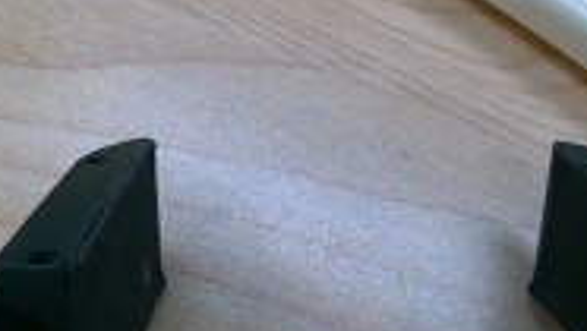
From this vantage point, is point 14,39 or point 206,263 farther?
point 14,39

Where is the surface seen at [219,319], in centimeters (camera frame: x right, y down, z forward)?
(-1.1, 2.3, 10.5)

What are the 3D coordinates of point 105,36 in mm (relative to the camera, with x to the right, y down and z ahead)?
(-36, -25, 131)

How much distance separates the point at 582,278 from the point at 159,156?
0.07m

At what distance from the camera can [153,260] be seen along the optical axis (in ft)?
0.32

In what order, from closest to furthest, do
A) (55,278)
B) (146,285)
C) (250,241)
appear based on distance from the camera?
(55,278)
(146,285)
(250,241)

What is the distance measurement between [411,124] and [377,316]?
0.117 ft

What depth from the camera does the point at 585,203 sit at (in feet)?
0.26

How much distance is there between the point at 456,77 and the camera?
127 millimetres

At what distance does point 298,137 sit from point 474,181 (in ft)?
0.10

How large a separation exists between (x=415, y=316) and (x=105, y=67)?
0.07 metres

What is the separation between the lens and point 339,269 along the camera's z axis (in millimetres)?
109

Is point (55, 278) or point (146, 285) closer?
point (55, 278)

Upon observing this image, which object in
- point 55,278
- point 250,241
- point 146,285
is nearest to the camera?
point 55,278

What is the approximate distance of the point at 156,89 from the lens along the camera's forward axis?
0.12 m

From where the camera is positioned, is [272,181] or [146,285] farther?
[272,181]

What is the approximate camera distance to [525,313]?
0.10 metres

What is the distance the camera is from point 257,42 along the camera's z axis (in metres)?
0.13

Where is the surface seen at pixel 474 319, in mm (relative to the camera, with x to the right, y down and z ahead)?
(28, 23, 105)

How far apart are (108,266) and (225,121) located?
0.05m

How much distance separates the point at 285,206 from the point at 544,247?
0.04m

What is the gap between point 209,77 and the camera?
12.6 centimetres

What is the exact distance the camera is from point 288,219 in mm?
113
